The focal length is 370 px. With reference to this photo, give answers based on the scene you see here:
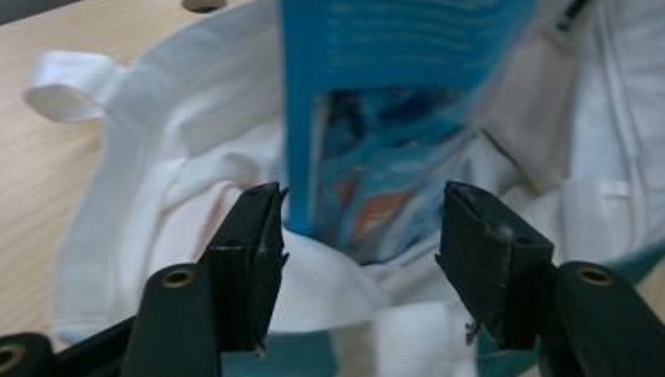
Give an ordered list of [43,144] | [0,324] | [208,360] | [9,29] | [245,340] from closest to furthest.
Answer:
[208,360]
[245,340]
[0,324]
[43,144]
[9,29]

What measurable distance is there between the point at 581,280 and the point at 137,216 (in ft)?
0.791

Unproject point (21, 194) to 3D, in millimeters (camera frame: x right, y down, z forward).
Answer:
(-210, 4, 248)

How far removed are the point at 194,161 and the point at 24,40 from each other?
0.247 m

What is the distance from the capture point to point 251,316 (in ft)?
0.242

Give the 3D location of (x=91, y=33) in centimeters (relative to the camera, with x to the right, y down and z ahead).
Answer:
(-24.4, -15.7, 37.0)

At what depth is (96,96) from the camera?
0.241 meters

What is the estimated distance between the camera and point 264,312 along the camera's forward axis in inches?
3.23

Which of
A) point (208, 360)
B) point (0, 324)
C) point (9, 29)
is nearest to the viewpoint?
point (208, 360)

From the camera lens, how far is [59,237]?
23.2cm

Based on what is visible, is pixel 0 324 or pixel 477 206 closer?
pixel 477 206

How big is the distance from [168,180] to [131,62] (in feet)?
0.557

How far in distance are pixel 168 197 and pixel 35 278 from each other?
0.280 feet

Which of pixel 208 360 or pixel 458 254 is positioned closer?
pixel 208 360

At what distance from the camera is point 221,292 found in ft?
0.239

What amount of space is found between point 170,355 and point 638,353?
2.38 inches

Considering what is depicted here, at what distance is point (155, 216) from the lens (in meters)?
0.237

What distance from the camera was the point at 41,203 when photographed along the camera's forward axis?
0.808 ft

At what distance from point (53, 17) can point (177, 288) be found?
45.0 centimetres

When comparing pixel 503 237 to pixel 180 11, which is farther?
pixel 180 11

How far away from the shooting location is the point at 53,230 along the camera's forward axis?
235 mm

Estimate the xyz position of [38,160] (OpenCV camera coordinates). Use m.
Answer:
(-0.214, -0.021, 0.268)

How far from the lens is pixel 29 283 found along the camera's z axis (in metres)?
0.213
